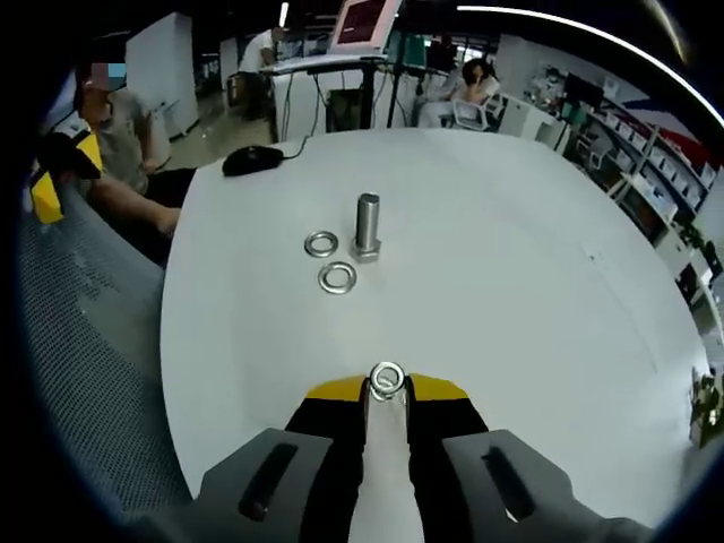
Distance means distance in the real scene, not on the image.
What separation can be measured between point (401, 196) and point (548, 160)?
0.642m

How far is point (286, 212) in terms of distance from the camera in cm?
27.9

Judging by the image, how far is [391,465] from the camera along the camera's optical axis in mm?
128

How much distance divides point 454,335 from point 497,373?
54 millimetres

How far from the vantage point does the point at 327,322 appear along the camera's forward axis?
0.196 m

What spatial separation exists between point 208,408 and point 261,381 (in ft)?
0.191

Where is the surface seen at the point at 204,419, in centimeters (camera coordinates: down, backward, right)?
(12.1, -12.4, -14.2)

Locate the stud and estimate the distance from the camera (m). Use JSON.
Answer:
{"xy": [367, 226], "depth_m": 0.212}

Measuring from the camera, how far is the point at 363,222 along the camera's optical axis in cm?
20.8

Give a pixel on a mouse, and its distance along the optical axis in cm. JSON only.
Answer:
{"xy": [251, 161], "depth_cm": 32.5}

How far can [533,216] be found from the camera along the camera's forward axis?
336 mm

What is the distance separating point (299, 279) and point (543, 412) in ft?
0.874

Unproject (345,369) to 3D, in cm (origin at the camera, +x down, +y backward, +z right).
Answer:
(7.7, -17.2, -2.6)

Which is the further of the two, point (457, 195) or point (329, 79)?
point (329, 79)

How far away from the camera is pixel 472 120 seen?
1.733 meters

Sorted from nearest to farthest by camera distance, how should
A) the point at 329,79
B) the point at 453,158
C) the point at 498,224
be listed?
the point at 498,224
the point at 453,158
the point at 329,79

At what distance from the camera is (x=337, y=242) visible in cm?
25.1

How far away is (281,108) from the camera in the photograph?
4.775 ft

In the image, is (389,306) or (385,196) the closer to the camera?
(389,306)

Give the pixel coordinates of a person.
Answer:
(113,136)

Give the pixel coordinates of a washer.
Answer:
(387,380)
